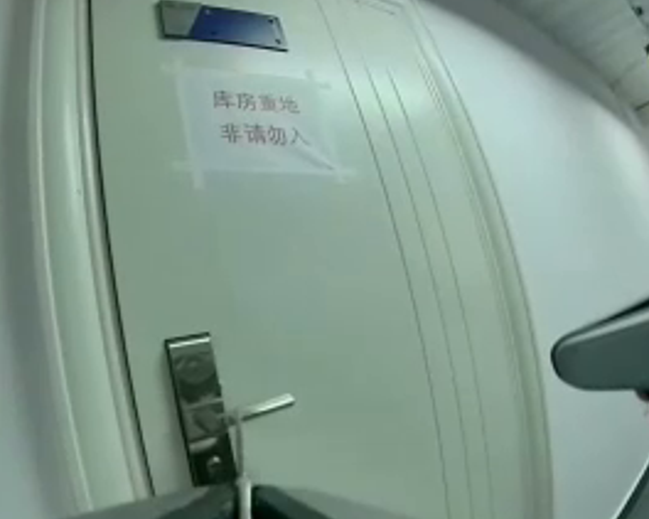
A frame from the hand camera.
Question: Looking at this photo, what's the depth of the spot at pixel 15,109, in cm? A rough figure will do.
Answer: The camera is 45 centimeters from the spot at pixel 15,109.

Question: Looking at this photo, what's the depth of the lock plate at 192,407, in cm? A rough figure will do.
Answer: The camera is 47 centimeters from the lock plate at 192,407.

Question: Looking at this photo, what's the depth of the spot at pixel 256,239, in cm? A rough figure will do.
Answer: The camera is 61 centimeters from the spot at pixel 256,239.

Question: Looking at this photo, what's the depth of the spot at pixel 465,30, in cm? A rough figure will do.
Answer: The camera is 134 centimeters from the spot at pixel 465,30.

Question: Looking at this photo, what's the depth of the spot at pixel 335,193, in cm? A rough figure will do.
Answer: The camera is 73 centimeters from the spot at pixel 335,193.

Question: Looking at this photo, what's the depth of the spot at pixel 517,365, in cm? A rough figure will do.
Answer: The camera is 92 centimeters from the spot at pixel 517,365.

